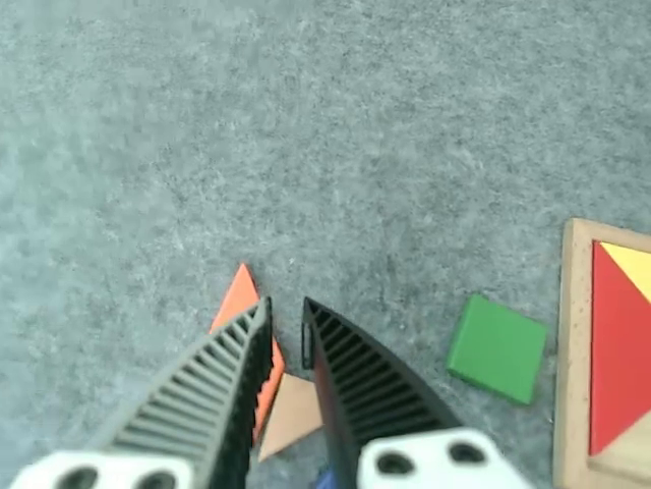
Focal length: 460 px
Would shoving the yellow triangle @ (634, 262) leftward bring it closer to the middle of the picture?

yes

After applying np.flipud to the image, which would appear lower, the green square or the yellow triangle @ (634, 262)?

the yellow triangle

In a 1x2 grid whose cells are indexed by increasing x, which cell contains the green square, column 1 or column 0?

column 1

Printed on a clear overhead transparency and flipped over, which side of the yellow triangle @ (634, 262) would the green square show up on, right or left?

right

